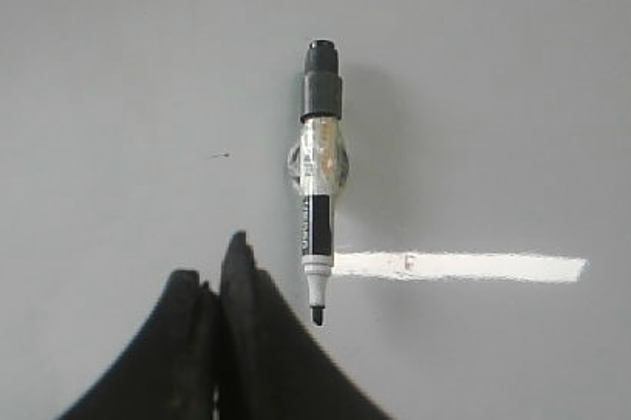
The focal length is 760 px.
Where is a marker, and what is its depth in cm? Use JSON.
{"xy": [322, 145], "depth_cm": 35.8}
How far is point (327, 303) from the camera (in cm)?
36.8
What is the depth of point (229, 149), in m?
0.386
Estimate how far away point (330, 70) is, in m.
0.370
